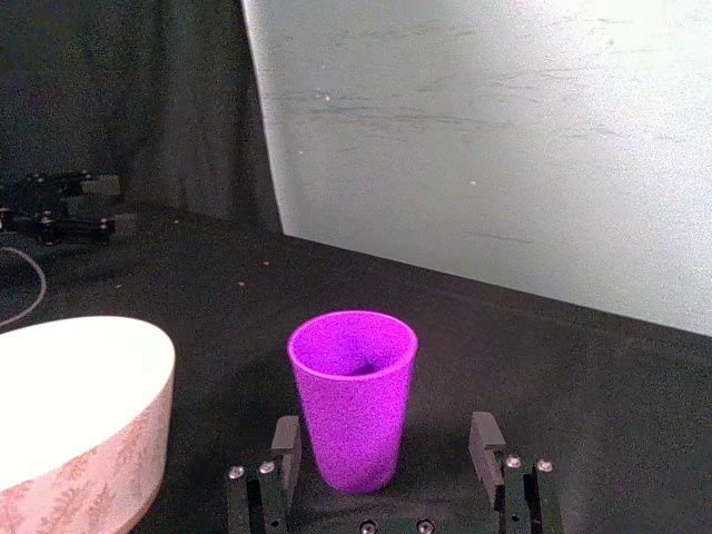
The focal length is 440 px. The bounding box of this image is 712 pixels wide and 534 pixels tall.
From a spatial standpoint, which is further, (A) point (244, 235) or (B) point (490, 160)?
(B) point (490, 160)

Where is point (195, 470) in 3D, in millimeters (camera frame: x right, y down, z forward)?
(-96, 122, 262)

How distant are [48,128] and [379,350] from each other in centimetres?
79.4

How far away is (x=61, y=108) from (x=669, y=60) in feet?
3.06

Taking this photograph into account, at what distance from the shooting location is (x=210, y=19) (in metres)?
0.87

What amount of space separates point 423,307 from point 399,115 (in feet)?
1.60

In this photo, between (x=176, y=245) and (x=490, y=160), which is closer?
(x=176, y=245)

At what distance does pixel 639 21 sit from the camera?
1.815 feet

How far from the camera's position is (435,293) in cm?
45.4

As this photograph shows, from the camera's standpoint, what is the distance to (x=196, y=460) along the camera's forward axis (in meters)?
0.27

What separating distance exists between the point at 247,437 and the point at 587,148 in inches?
24.03

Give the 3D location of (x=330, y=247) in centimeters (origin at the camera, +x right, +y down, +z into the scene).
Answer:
(-3.2, -2.7, 58.3)

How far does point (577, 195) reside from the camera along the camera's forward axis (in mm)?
664

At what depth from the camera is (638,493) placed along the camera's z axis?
9.56 inches

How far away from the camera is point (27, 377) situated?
25.2 cm

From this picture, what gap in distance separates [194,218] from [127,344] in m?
0.52

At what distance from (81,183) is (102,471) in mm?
355

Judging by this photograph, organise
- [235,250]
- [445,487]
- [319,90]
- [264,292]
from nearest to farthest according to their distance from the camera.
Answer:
[445,487]
[264,292]
[235,250]
[319,90]

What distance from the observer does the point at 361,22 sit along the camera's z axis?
2.576 ft

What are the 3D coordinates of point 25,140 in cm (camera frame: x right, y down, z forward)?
(-56.0, -21.5, 73.6)

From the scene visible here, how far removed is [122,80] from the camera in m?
0.81

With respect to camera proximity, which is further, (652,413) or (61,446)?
(652,413)

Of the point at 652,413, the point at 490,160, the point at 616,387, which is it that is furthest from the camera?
the point at 490,160
